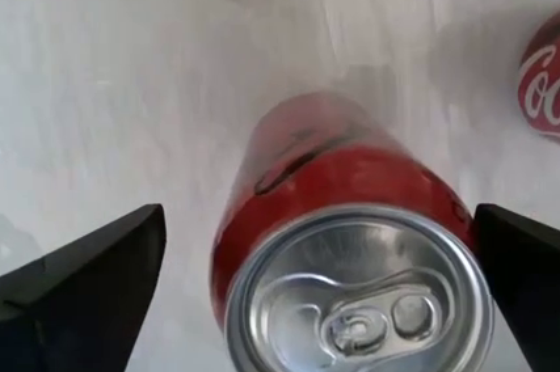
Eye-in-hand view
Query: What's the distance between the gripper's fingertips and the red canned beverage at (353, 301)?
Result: 2.5 centimetres.
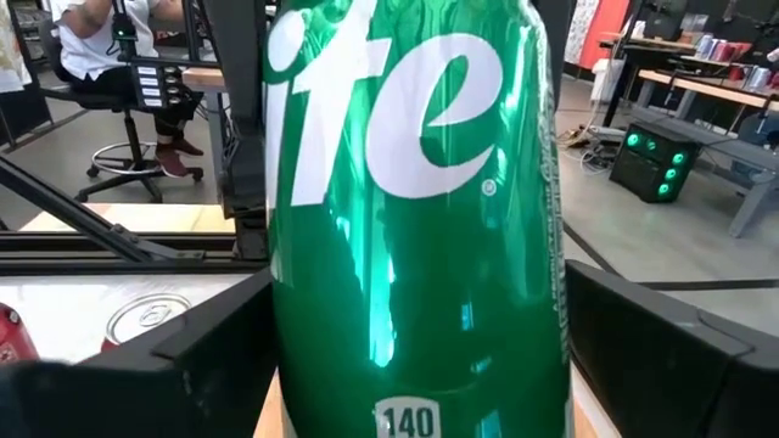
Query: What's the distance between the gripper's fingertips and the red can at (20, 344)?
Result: 33.1 centimetres.
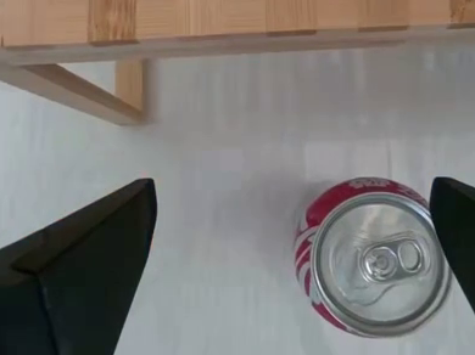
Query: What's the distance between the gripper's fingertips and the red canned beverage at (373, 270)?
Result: 6.2 centimetres.
